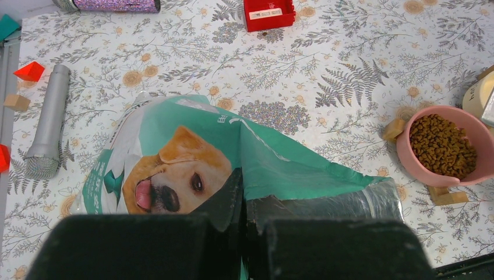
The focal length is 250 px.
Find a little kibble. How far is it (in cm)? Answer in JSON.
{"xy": [445, 153], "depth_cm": 37.3}
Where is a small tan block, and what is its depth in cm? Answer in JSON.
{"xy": [395, 128], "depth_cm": 39.8}
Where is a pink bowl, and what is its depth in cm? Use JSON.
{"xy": [480, 139], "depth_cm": 38.4}
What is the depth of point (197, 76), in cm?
50.4
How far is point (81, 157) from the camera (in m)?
0.46
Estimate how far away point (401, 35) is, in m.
0.51
